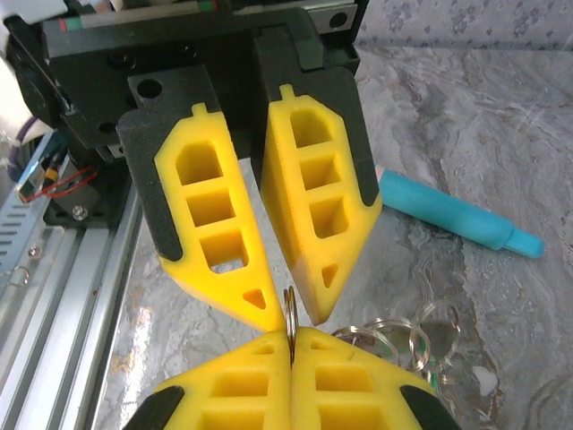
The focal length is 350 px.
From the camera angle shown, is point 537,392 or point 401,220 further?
point 401,220

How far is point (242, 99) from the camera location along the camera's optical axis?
118mm

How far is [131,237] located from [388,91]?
0.396 m

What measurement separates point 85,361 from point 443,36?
0.716 meters

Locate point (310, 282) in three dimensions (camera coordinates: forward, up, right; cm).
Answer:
(9.5, -1.8, 0.6)

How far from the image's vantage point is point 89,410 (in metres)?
0.245

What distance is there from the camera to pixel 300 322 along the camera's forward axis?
0.290 m

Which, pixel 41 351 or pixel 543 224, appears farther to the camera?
pixel 543 224

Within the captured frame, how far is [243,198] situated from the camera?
9.0 cm

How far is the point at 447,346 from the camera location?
0.936 ft

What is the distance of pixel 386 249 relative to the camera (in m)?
0.340

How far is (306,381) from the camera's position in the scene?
6.6 cm

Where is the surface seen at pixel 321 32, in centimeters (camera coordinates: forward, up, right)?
(11.8, 6.2, 1.2)

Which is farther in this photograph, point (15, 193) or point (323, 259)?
point (15, 193)

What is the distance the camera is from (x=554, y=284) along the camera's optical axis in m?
0.326

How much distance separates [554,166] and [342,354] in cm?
48.3

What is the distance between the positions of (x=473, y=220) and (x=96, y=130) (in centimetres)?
32.6

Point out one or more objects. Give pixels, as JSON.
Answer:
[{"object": "wire", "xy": [289, 304]}]
